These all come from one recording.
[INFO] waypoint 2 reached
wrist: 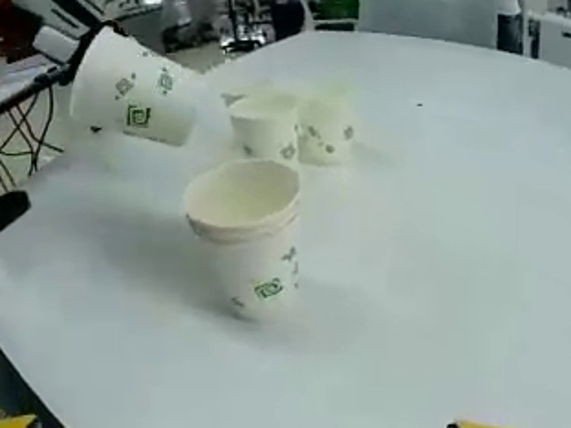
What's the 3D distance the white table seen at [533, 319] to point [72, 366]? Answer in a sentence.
The straight-line distance between the white table seen at [533, 319] and point [72, 366] is 35 cm.
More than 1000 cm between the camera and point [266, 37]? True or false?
false
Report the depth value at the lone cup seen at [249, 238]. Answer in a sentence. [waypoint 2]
The lone cup seen at [249, 238] is at a depth of 21 cm.
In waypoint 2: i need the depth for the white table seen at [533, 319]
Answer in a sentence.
Looking through the camera, the white table seen at [533, 319] is about 24 cm away.
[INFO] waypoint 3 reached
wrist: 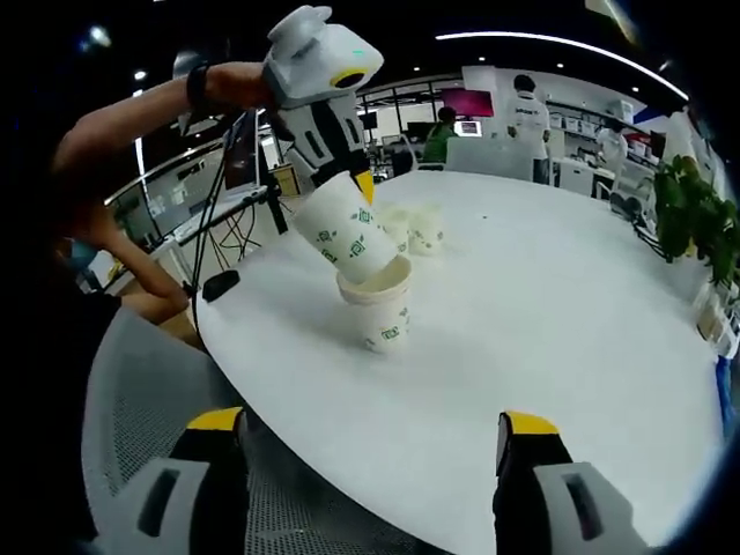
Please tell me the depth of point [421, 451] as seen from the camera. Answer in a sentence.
Point [421, 451] sits 18 cm from the camera.
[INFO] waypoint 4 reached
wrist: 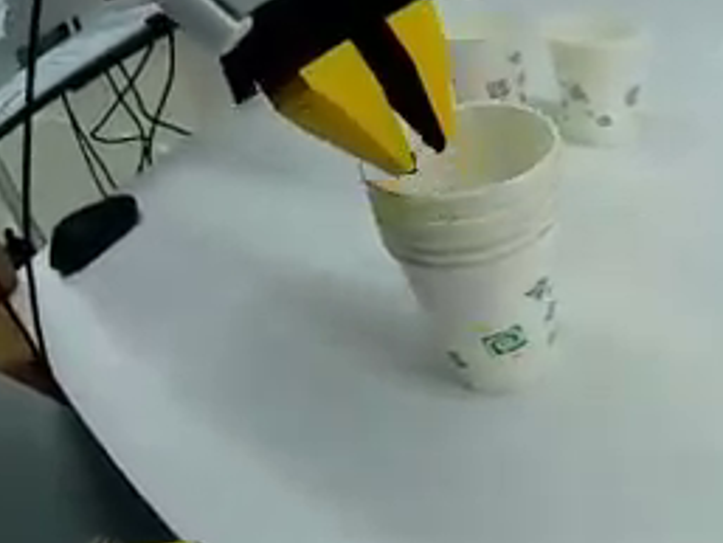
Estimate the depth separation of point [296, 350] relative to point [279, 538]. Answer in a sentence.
Relative to the camera, point [296, 350] is deeper than point [279, 538] by 9 cm.
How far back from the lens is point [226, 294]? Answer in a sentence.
The depth of point [226, 294] is 39 cm.
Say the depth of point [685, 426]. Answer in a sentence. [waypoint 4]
Seen from the camera, point [685, 426] lies at a depth of 22 cm.
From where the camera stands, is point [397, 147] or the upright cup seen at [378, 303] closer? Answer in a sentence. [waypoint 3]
When point [397, 147] and the upright cup seen at [378, 303] are compared by distance to the camera, the closer is the upright cup seen at [378, 303].
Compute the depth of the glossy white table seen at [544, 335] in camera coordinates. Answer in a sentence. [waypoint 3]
In camera coordinates, the glossy white table seen at [544, 335] has a depth of 24 cm.
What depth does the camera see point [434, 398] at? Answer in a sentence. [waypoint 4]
From where the picture was taken, point [434, 398] is about 27 cm away.
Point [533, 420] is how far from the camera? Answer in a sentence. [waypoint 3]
From the lens, point [533, 420] is about 8 cm away.
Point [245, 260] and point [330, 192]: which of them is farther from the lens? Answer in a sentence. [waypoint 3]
Between point [245, 260] and point [330, 192], the one lying at greater depth is point [245, 260].
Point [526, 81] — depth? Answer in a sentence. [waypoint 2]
The range from the camera to point [526, 81] is 68 cm.
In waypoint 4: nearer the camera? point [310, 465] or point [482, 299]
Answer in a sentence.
Looking at point [310, 465] and point [482, 299], what sits nearer the lens is point [482, 299].
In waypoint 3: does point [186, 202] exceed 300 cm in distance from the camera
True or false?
true
